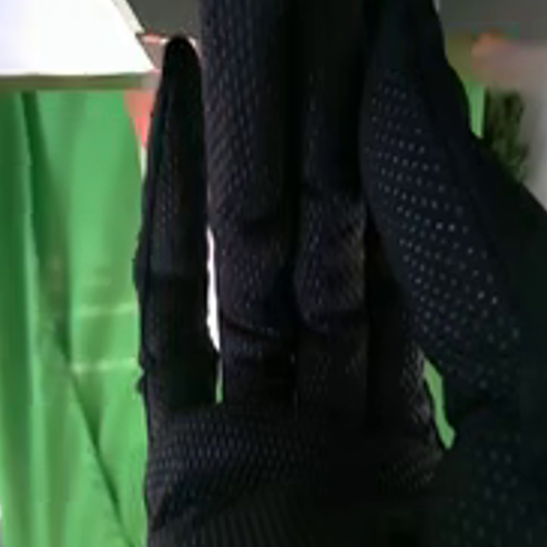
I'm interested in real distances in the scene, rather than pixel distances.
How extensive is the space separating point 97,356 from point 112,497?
0.35m

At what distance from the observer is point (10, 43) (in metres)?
0.24

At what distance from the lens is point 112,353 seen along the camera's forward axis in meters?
1.31

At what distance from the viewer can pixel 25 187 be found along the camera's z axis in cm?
120.4

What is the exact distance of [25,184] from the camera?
3.945ft

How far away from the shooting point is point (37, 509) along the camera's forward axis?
137.7 centimetres

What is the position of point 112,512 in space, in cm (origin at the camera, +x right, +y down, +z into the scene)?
(-67.1, 56.1, 144.1)

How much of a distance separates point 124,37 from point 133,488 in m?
1.41

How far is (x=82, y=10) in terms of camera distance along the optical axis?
200 millimetres

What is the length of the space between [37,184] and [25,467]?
0.63m

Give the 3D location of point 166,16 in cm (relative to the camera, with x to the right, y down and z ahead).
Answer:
(-6.6, -8.9, 20.8)

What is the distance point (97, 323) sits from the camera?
1.29m

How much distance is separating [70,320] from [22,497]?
0.46 metres

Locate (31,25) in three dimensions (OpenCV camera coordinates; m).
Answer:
(-0.154, -0.089, 0.216)

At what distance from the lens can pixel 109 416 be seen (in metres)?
1.37

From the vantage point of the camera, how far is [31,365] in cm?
130.5
